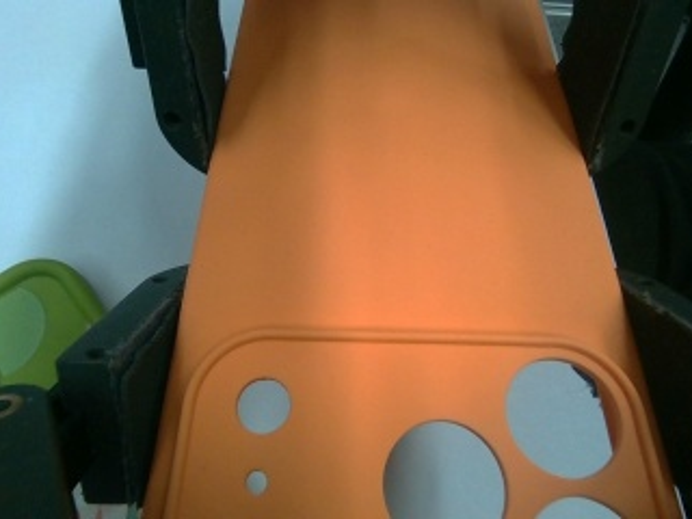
Q: What's the depth of the white table near [11, 130] in this frame in cm? Return JSON.
A: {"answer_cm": 19.6}
Q: What's the depth of the spot at pixel [251, 321] in this frame in cm? Return JSON.
A: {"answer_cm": 7.1}
Q: What's the depth of the spot at pixel [293, 137] in this frame in cm? Return JSON.
A: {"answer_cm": 8.7}
Q: What's the depth of the spot at pixel [543, 83] in this frame in cm? Return JSON.
A: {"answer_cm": 9.3}
Q: What's the depth of the spot at pixel [187, 156] in this frame in cm? Return JSON.
A: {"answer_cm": 8.9}
